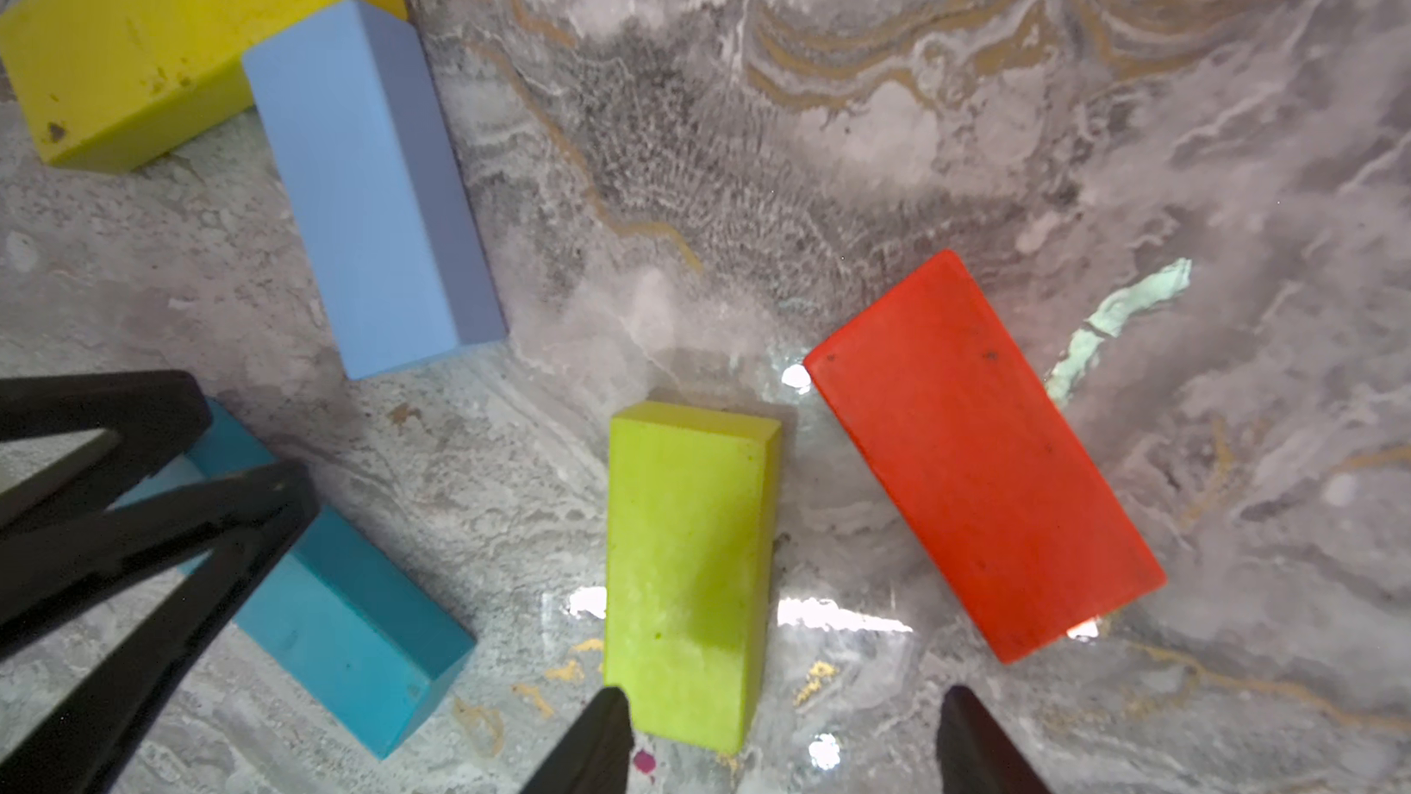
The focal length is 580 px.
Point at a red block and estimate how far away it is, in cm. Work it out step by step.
Location: (980, 459)
Edge pixels: (903, 517), (1061, 412)
Size in pixels = √((1061 − 903)² + (517 − 412)²) = 190 px
Real size ≈ 2.9 cm
Depth = focal length × real size / size in pixels = 580 × 2.9 / 190 = 8.9 cm
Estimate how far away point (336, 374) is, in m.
0.14
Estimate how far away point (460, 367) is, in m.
0.13
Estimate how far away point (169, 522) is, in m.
0.10
